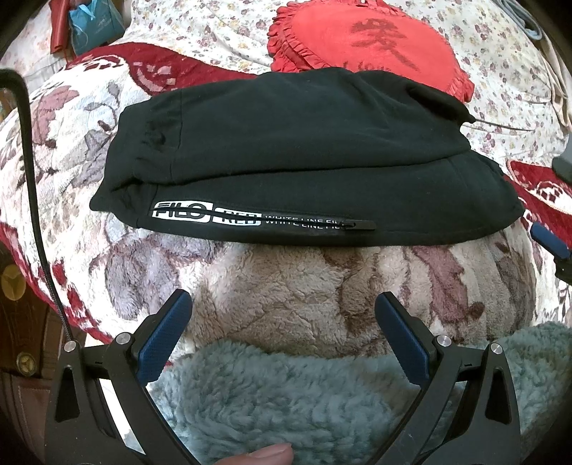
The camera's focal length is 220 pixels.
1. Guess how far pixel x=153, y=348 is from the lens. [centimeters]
Its depth is about 6.7 cm.
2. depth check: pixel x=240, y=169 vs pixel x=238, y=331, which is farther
The farther one is pixel x=240, y=169.
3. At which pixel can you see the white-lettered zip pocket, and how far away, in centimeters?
x=265, y=218, 14.0 cm
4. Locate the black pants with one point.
x=297, y=160
